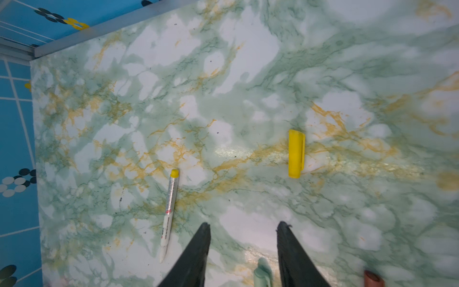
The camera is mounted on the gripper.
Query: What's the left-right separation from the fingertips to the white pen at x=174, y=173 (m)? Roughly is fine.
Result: left: 0.08 meters
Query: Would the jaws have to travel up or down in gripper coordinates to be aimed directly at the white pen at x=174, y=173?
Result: down
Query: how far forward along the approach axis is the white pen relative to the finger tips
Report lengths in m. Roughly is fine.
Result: about 0.10 meters
